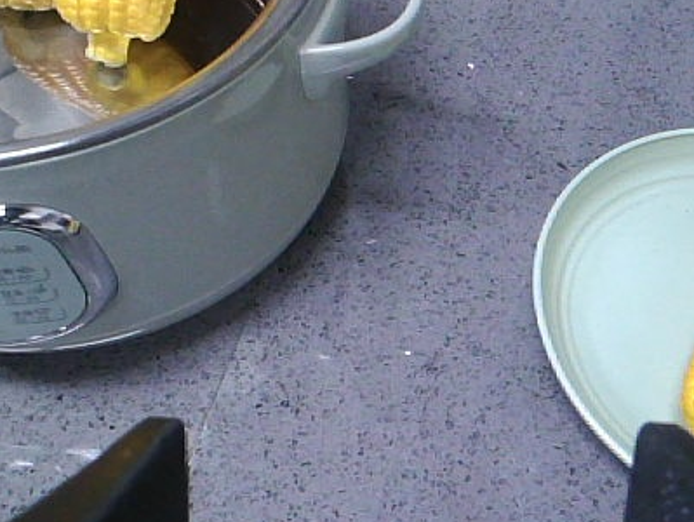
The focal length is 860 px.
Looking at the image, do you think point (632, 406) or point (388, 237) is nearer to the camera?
point (632, 406)

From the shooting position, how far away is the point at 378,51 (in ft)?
0.999

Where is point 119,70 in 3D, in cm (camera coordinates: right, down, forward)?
(-9.9, -8.3, 38.8)

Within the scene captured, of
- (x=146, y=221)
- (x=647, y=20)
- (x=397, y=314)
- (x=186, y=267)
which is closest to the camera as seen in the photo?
(x=146, y=221)

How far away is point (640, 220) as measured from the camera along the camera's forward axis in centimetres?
39.5

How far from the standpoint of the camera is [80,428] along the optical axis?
355 millimetres

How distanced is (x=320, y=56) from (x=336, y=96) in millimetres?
46

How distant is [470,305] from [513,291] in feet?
0.071

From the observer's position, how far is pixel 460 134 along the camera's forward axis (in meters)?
0.441

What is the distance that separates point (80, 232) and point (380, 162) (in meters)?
0.183

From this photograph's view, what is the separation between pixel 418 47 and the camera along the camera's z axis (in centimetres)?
47.6

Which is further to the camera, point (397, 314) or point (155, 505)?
point (397, 314)

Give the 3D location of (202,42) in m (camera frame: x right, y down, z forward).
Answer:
(-0.067, -0.102, 0.411)

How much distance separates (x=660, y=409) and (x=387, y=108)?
205 mm

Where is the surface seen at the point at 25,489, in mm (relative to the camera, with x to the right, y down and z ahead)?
(-122, 88, 342)

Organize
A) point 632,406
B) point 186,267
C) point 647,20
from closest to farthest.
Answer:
point 186,267
point 632,406
point 647,20

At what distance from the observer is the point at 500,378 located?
36.5cm

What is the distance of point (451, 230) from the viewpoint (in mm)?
408

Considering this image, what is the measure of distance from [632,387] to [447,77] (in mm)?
198

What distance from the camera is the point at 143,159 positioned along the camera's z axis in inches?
10.80

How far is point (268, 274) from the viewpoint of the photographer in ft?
1.295

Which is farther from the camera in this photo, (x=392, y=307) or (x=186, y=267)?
(x=392, y=307)

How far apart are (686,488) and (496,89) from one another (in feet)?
1.260
